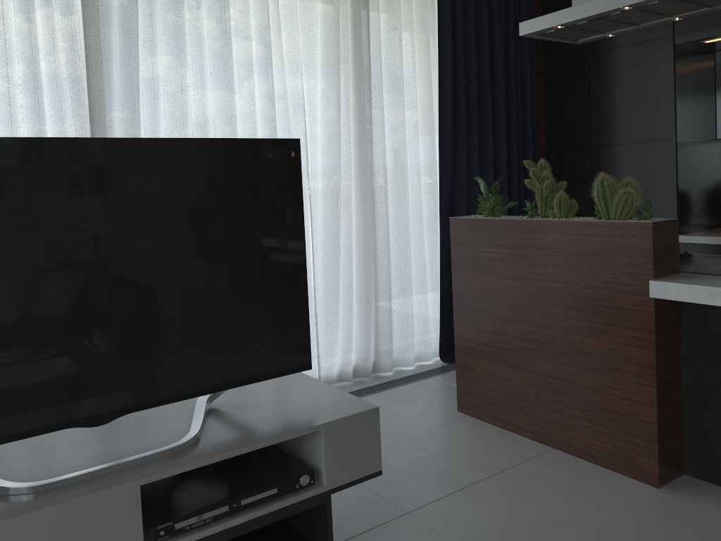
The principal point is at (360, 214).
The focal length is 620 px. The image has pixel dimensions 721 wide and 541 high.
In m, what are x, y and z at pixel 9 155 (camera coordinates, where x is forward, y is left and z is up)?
(1.43, 0.81, 0.14)

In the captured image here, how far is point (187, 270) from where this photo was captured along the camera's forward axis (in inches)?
65.8

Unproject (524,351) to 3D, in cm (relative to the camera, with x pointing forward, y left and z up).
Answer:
(271, -71, -60)

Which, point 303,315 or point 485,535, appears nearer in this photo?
point 303,315

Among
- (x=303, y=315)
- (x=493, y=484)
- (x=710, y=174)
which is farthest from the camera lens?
(x=710, y=174)

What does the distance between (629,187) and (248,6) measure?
6.67ft

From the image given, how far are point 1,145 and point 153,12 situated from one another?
1696 mm

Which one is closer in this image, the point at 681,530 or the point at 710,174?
the point at 681,530

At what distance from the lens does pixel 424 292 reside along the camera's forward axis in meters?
3.89

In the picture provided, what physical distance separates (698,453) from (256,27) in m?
2.74

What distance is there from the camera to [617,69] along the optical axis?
3.91 m

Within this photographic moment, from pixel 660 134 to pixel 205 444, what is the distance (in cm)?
323

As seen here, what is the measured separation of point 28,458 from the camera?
1.54m

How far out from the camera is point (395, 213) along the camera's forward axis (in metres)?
3.80

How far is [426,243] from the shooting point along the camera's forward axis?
3953 millimetres

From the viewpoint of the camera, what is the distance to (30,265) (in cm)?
146

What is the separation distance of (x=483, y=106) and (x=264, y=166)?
2627 mm

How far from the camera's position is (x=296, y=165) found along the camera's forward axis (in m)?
1.86

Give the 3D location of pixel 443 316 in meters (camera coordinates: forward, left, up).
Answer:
(3.94, -0.52, -0.64)

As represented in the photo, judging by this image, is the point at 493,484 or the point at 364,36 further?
the point at 364,36

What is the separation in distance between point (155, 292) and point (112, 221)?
216 millimetres

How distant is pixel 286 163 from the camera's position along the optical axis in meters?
1.84

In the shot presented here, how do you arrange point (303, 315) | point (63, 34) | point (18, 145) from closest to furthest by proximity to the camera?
point (18, 145) → point (303, 315) → point (63, 34)
